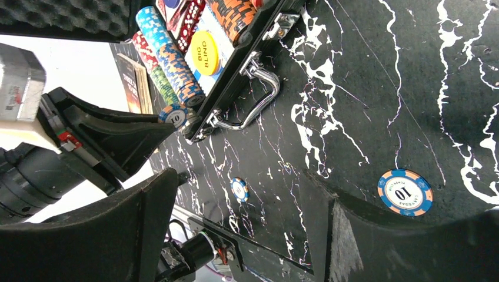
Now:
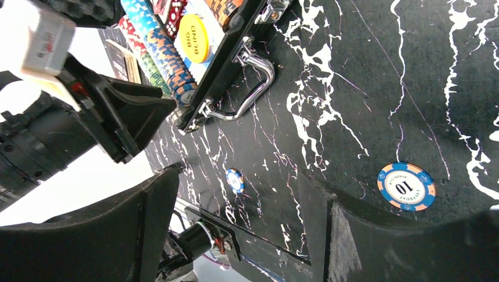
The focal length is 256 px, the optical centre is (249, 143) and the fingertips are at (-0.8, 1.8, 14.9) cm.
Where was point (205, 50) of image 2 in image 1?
[215, 63]
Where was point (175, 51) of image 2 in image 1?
[186, 65]
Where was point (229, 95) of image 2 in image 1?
[236, 106]
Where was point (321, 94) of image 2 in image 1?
[324, 105]
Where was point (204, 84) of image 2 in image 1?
[213, 95]
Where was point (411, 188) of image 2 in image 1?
[409, 194]
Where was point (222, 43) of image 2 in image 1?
[232, 57]
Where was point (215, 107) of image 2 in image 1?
[222, 118]
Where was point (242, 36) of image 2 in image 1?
[251, 50]
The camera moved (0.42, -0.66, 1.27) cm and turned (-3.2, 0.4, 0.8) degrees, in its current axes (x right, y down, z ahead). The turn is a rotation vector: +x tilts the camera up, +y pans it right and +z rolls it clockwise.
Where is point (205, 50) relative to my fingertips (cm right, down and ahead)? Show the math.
Same point in image 1: (215, 63)
Lens distortion: small
Without the rotation = (215, 63) rotated by (3.2, -0.4, -0.8) degrees = (211, 47)
Shift in x = 211 - 205 = 6 px, too small to triangulate
Estimated depth ~ 25.8 cm
Right of the camera = (x - centre x) * depth / focal length = (205 - 249) * 25.8 / 256 = -4.4 cm
Down from the camera = (y - centre y) * depth / focal length = (50 - 143) * 25.8 / 256 = -9.4 cm
From the fingertips = (right, down, depth) - fingertips = (-4.4, -9.4, 25.8) - (-0.8, 1.8, 14.9) = (-3.6, -11.2, 10.9) cm
Between the fingers? no
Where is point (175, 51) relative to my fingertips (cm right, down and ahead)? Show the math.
Same point in image 1: (186, 65)
Lens distortion: small
Without the rotation = (186, 65) rotated by (3.2, -0.4, -0.8) degrees = (182, 50)
Shift in x = 182 - 175 = 7 px, too small to triangulate
Estimated depth ~ 32.6 cm
Right of the camera = (x - centre x) * depth / focal length = (175 - 249) * 32.6 / 256 = -9.4 cm
Down from the camera = (y - centre y) * depth / focal length = (51 - 143) * 32.6 / 256 = -11.7 cm
From the fingertips = (right, down, depth) - fingertips = (-9.4, -11.7, 32.6) - (-0.8, 1.8, 14.9) = (-8.6, -13.5, 17.7) cm
Between the fingers? no
